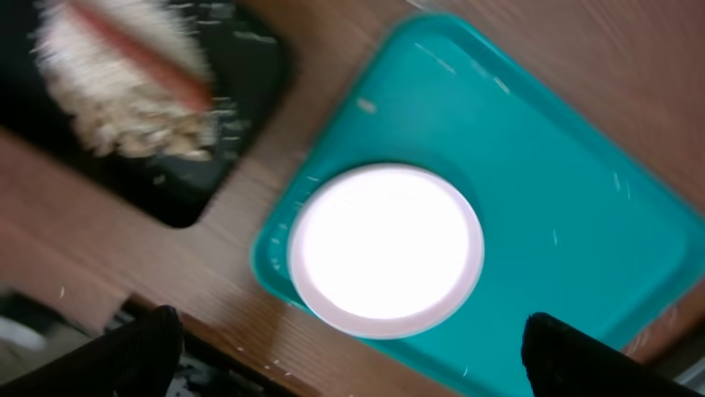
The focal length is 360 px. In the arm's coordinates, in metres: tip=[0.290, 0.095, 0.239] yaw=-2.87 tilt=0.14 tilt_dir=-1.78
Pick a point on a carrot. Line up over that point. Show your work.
Carrot: at (170, 76)
Spot straight below the gripper: (335, 149)
Error right in the picture ≈ -0.125 m
Error up in the picture ≈ 0.062 m
Picture right, in the arm's axes = (cos(yaw), sin(yaw)) = (cos(-2.87), sin(-2.87)) = (-0.963, -0.268)
Picture up, in the arm's axes = (-sin(yaw), cos(yaw)) = (0.268, -0.963)
Move = error right × picture right + error up × picture up = -0.125 × (-0.963, -0.268) + 0.062 × (0.268, -0.963) = (0.137, -0.026) m
Target = tip + move = (0.290, 0.095) + (0.137, -0.026) = (0.427, 0.069) m
Distance to move = √(0.137² + (-0.026)²) = 0.139 m
Already lined up (within 0.02 m)? 0.139 ≥ 0.02, so no
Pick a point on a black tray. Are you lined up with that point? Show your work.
Black tray: at (170, 185)
Spot straight below the gripper: (335, 149)
Error right in the picture ≈ -0.153 m
Error up in the picture ≈ -0.034 m
Picture right, in the arm's axes = (cos(yaw), sin(yaw)) = (cos(-2.87), sin(-2.87)) = (-0.963, -0.268)
Picture up, in the arm's axes = (-sin(yaw), cos(yaw)) = (0.268, -0.963)
Move = error right × picture right + error up × picture up = -0.153 × (-0.963, -0.268) + (-0.034) × (0.268, -0.963) = (0.138, 0.074) m
Target = tip + move = (0.290, 0.095) + (0.138, 0.074) = (0.428, 0.169) m
Distance to move = √(0.138² + 0.074²) = 0.157 m
Lined up (within 0.02 m)? 0.157 ≥ 0.02, so no
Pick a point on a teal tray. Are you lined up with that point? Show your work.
Teal tray: at (596, 236)
Spot straight below the gripper: (335, 149)
Error right in the picture ≈ 0.271 m
Error up in the picture ≈ -0.091 m
Picture right, in the arm's axes = (cos(yaw), sin(yaw)) = (cos(-2.87), sin(-2.87)) = (-0.963, -0.268)
Picture up, in the arm's axes = (-sin(yaw), cos(yaw)) = (0.268, -0.963)
Move = error right × picture right + error up × picture up = 0.271 × (-0.963, -0.268) + (-0.091) × (0.268, -0.963) = (-0.285, 0.015) m
Target = tip + move = (0.290, 0.095) + (-0.285, 0.015) = (0.005, 0.110) m
Distance to move = √((-0.285)² + 0.015²) = 0.285 m
Lined up (within 0.02 m)? 0.285 ≥ 0.02, so no
